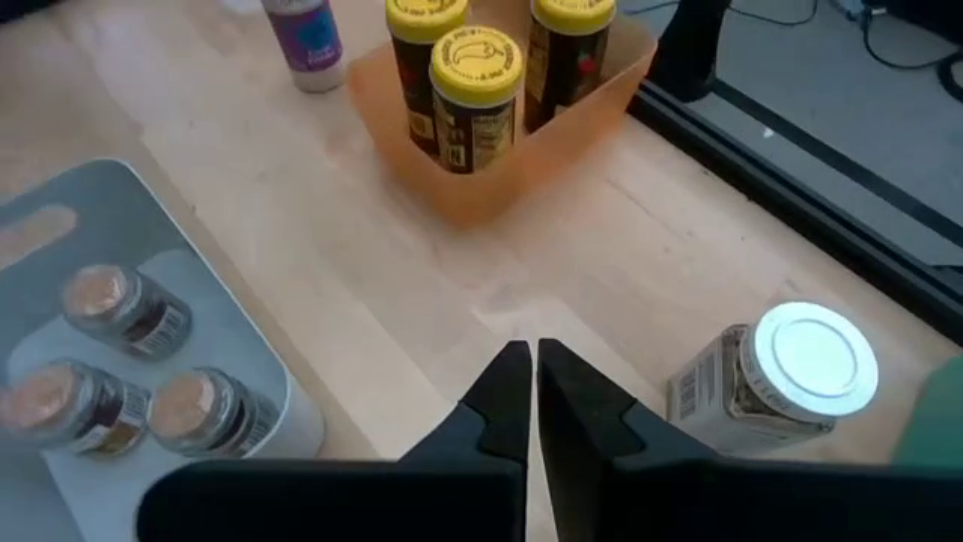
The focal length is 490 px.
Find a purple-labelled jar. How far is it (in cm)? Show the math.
Location: (309, 32)
Edges: (282, 51), (338, 28)
Span in pixels = sqrt((338 - 282)^2 + (51 - 28)^2) = 61 px
Physical span ≈ 4.5 cm
Distance = focal length * physical span / span in pixels = 490 * 4.5 / 61 = 36.1 cm
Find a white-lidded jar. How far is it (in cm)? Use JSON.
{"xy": [783, 369], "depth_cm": 17.7}
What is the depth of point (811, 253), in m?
0.323
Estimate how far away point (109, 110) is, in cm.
38.7
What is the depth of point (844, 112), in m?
1.543
